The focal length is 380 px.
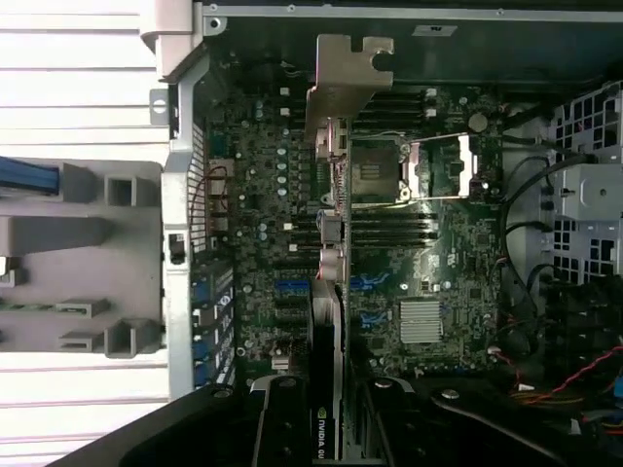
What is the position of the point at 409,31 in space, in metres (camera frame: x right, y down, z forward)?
(0.075, -0.157, 0.289)

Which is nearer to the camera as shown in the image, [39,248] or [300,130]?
[39,248]

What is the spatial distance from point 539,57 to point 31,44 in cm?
50.5

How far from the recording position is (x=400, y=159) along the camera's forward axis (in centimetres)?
39.8

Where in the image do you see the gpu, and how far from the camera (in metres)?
(331, 321), 0.140 metres

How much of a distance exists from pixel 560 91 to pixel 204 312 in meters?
0.424

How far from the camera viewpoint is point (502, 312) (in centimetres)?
40.9

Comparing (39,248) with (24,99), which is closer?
(39,248)

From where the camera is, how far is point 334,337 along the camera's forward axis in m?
0.137

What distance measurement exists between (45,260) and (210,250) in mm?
194

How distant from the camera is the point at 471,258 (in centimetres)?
40.4

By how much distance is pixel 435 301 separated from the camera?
0.406 metres

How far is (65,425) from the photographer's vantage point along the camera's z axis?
1.392ft

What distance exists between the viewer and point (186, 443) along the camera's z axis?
0.278 ft

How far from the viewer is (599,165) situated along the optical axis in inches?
12.90

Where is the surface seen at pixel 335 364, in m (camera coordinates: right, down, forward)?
(0.009, 0.045, 0.136)

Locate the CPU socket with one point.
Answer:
[375, 170]

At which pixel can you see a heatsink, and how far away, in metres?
(421, 321), 0.404 metres

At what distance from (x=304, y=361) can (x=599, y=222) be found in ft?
1.164

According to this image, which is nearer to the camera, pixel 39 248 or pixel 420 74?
pixel 39 248
